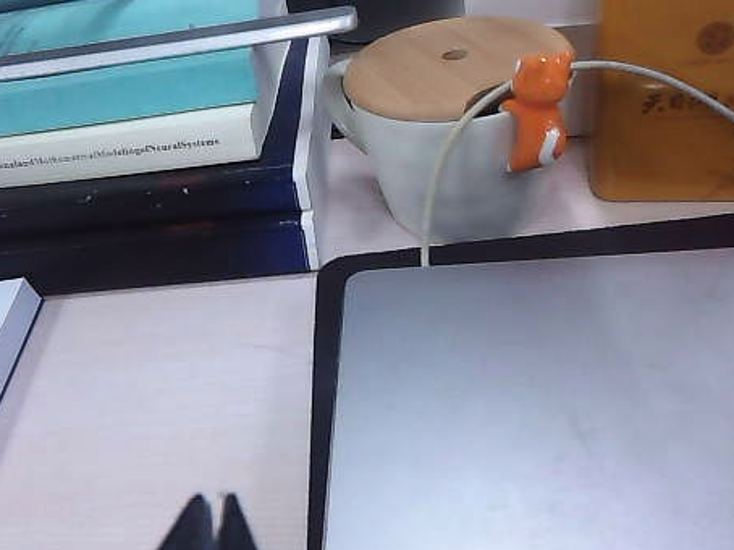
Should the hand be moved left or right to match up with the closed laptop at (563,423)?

right

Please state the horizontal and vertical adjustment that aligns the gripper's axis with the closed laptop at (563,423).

9.2 centimetres to the right, 9.2 centimetres down

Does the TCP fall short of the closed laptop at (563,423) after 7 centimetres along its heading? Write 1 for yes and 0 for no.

1

